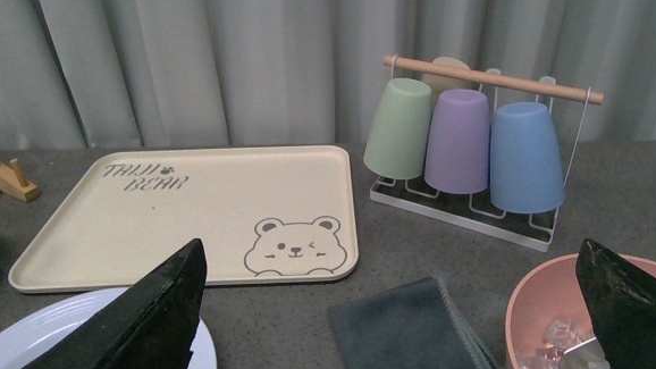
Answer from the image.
Q: I want to touch the plate at pixel column 40, row 330. How should I move, in my own frame? Use mm. Tell me briefly.
A: Head 287 mm to the left, 279 mm down and 194 mm forward.
